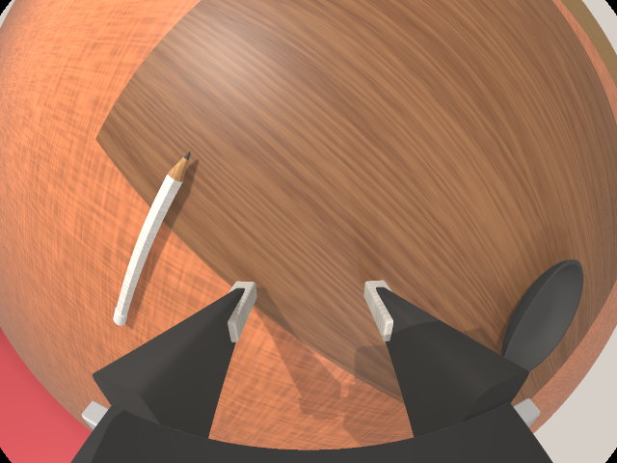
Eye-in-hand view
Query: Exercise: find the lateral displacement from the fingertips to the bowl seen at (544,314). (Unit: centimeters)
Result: Right: 18.7 centimeters.
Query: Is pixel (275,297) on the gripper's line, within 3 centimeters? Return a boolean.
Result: True
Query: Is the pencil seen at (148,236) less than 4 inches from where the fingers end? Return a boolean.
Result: True
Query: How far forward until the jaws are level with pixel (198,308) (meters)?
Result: 0.008 meters.
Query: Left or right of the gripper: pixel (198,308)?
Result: Left.
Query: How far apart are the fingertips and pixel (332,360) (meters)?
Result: 0.051 meters.
